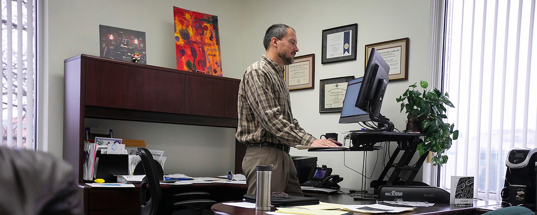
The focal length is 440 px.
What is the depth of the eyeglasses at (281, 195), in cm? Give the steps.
Opposite edges: (270, 195), (289, 196)
True size across the line of sight ≈ 7.9 cm
Size in the image = √((289 − 270)² + (196 − 195)²) = 19 px
Distance from the camera = focal length × true size ÷ size in the image = 440 × 7.9 ÷ 19 = 182.9 cm
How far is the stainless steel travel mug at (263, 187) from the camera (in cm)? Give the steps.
Opposite edges: (264, 165), (263, 210)
True size across the line of sight ≈ 16.9 cm
Size in the image = √((264 − 263)² + (210 − 165)²) = 45 px
Distance from the camera = focal length × true size ÷ size in the image = 440 × 16.9 ÷ 45 = 165.2 cm
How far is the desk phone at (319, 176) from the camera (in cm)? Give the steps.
Opposite edges: (301, 184), (340, 186)
True size across the line of sight ≈ 30.0 cm
Size in the image = √((340 − 301)² + (186 − 184)²) = 39 px
Distance from the camera = focal length × true size ÷ size in the image = 440 × 30.0 ÷ 39 = 338.5 cm
